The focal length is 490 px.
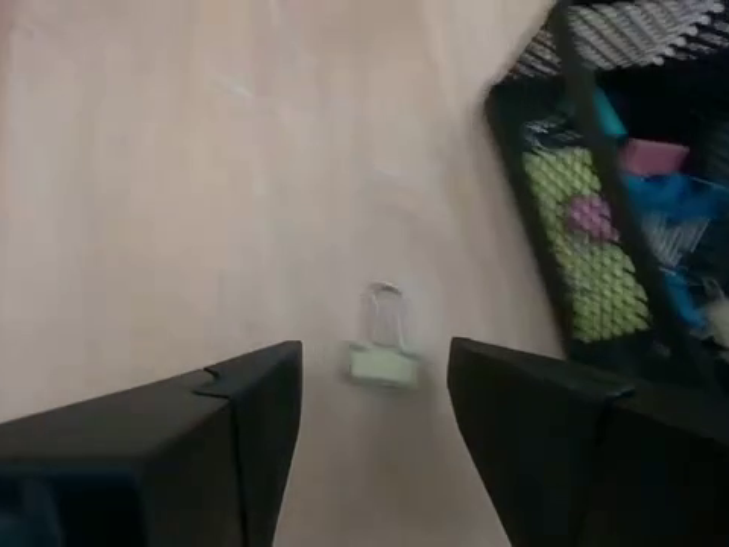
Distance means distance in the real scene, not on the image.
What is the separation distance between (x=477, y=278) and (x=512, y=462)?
6.3 centimetres

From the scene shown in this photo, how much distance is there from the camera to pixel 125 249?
0.114 metres

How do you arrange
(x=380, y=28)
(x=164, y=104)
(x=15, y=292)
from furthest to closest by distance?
(x=380, y=28), (x=164, y=104), (x=15, y=292)

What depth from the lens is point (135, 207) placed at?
0.117 meters

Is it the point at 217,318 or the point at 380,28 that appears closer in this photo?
the point at 217,318

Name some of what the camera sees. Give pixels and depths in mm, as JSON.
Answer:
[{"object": "pale clip", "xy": [385, 362], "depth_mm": 120}]

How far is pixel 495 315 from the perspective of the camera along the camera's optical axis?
130mm

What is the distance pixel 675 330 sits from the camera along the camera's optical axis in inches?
4.23

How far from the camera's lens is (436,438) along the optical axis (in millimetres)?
118

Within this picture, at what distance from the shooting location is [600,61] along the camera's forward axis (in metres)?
0.134

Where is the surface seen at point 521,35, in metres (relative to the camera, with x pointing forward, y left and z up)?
(0.159, -0.049, 0.075)

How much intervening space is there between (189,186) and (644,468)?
4.31 inches

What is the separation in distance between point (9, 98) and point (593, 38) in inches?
5.77

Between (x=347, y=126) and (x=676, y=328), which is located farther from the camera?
(x=347, y=126)

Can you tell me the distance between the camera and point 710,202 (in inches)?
5.31

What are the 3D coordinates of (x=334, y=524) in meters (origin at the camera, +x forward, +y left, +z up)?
(0.108, 0.007, -0.056)

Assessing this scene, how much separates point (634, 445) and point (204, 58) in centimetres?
13.2

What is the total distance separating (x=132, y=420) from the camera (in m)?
0.049
